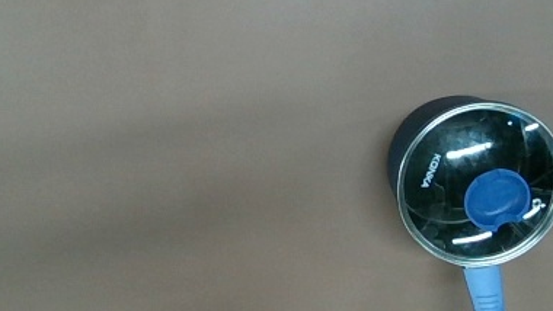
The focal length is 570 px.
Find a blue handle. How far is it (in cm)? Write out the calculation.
Location: (480, 183)
Opposite edges: (466, 211), (528, 186)
Apparent span = √((528 - 466)² + (211 - 186)²) = 67 px
True span ≈ 6.2 cm
Distance from the camera = focal length · true span / apparent span = 570 · 6.2 / 67 = 52.7 cm
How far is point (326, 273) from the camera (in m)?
0.67
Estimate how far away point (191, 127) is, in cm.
63.8
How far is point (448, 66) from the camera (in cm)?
62.7
